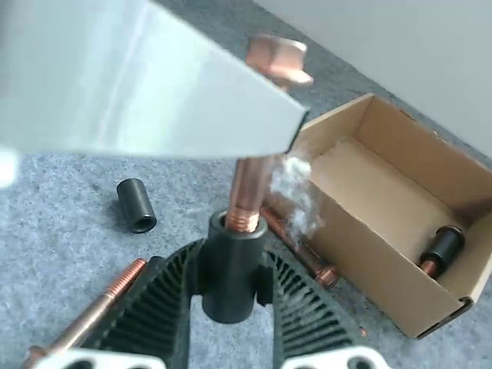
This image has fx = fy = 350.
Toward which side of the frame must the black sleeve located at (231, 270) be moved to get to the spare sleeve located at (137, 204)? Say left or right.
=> Left.
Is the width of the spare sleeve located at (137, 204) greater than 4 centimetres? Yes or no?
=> No.
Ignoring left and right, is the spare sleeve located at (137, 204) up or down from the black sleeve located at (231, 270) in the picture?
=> Up.
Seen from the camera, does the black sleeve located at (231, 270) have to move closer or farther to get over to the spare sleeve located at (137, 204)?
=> Farther.
